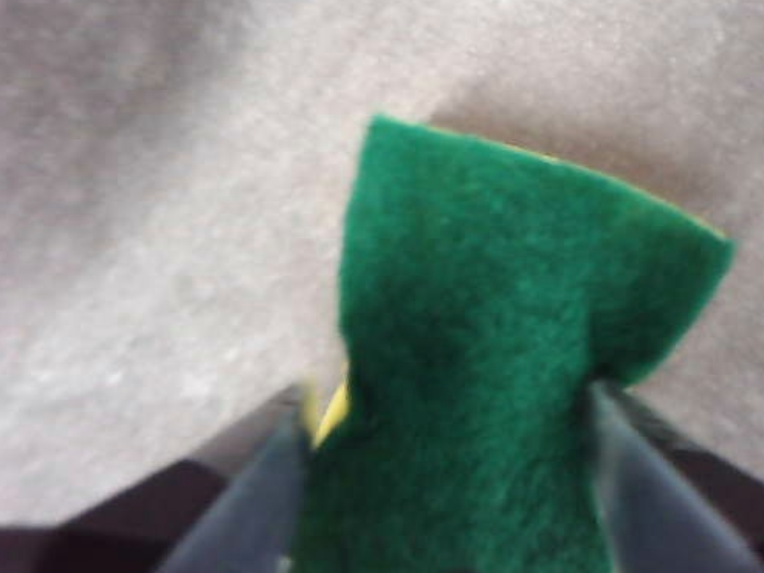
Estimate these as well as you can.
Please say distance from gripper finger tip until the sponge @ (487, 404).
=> 15 millimetres
